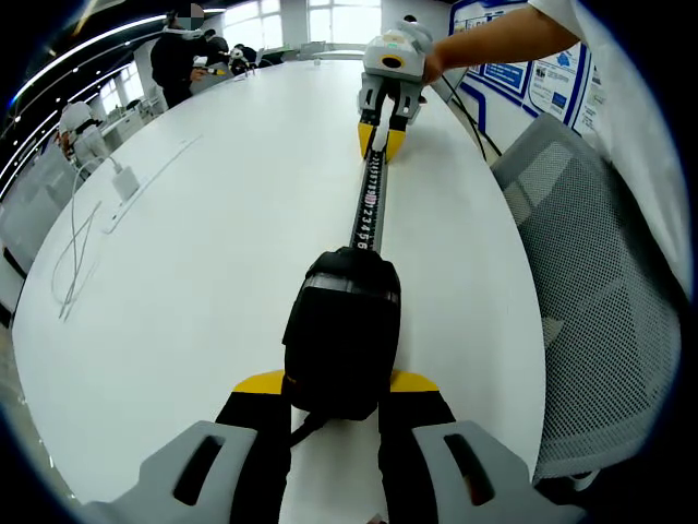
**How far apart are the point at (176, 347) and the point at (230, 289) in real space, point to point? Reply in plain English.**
Looks like 0.07m.

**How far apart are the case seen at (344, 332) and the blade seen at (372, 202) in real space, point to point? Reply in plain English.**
Looks like 0.18m.

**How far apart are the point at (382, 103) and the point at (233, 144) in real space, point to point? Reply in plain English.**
Looks like 0.26m.

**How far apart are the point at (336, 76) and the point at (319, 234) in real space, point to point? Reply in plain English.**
Looks like 0.86m.

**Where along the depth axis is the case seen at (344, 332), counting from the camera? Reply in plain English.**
It's 0.08m away.

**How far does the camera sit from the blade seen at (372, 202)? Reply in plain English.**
Close to 0.23m.

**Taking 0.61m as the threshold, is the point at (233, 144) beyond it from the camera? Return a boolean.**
false

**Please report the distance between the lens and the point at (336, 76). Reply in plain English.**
I'd estimate 0.69m.

